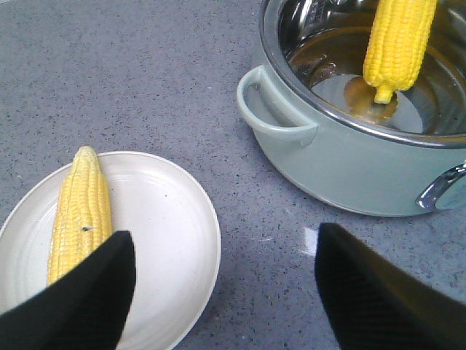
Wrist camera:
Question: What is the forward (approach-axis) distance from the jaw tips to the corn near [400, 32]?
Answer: 214 mm

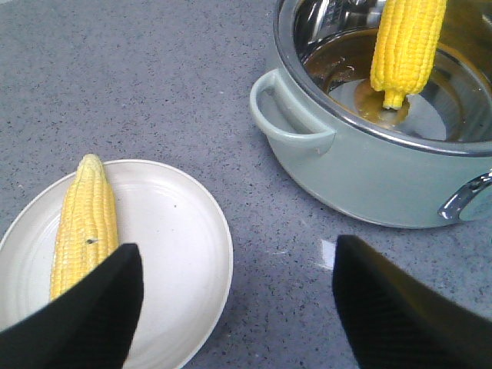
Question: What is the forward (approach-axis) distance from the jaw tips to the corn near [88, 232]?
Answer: 162 mm

